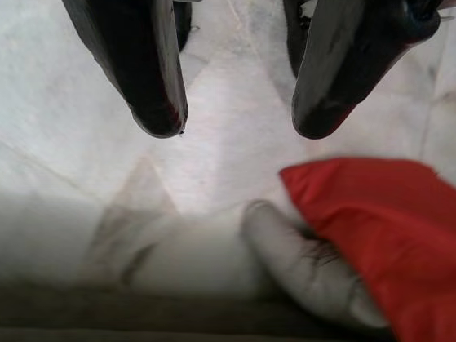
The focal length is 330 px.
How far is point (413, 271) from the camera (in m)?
0.414
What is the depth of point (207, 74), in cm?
62.1
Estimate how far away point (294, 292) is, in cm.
56.1
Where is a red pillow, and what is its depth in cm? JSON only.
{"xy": [389, 236], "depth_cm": 47.1}
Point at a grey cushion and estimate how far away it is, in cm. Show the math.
Position in the image: (300, 264)
Opposite edges: (246, 206), (367, 326)
Size in pixels = √((367 - 246)² + (326 - 206)²) = 170 px
Physical size ≈ 29.3 cm
Distance from the camera = focal length × physical size / size in pixels = 330 × 29.3 / 170 = 56.9 cm
